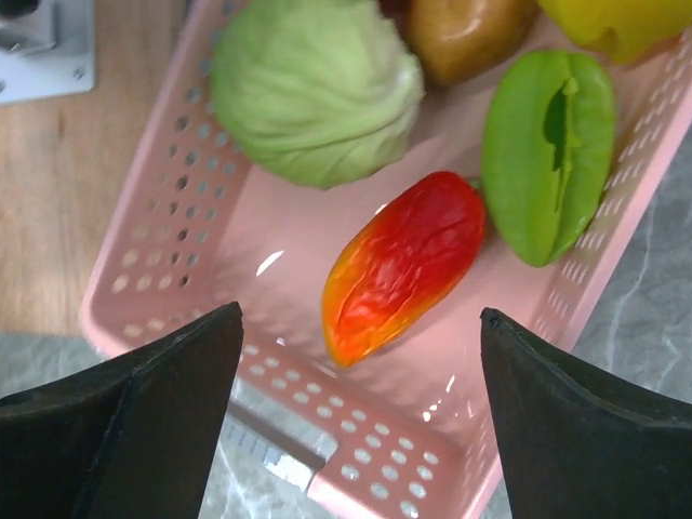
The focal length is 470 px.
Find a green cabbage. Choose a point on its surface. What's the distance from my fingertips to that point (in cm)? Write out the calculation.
Where the fingertips would meet: at (357, 316), depth ≈ 14.9 cm
Green cabbage: at (318, 89), depth ≈ 19.2 cm
Forward = object depth - fingertip depth = 19.2 - 14.9 = 4.3 cm
Right of the fingertips ≈ -1.8 cm
Down from the fingertips ≈ -8.7 cm
Total distance = √(forward² + right² + down²) = √(4.3² + (-1.8)² + (-8.7)²) = 9.9 cm
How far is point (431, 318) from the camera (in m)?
0.265
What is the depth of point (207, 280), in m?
0.304
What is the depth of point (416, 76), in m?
0.215
